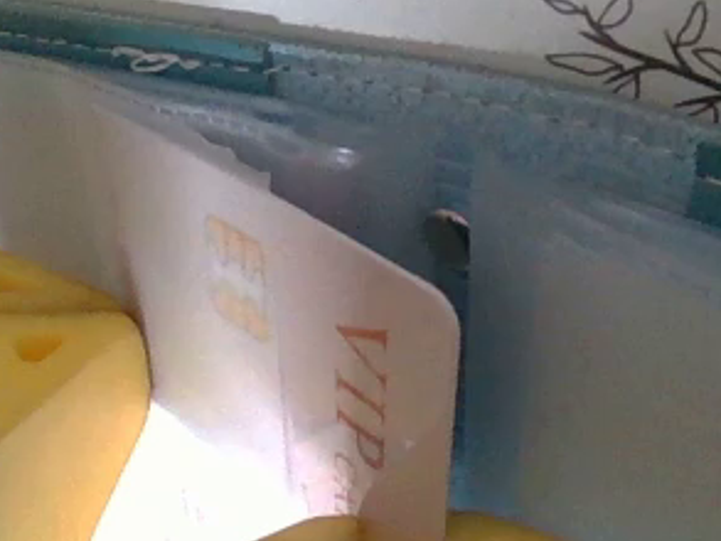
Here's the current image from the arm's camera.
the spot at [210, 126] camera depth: 9.2 centimetres
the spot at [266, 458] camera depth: 10.4 centimetres
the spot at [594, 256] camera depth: 7.8 centimetres
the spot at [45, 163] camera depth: 11.0 centimetres
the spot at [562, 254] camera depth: 8.0 centimetres
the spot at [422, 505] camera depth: 8.7 centimetres
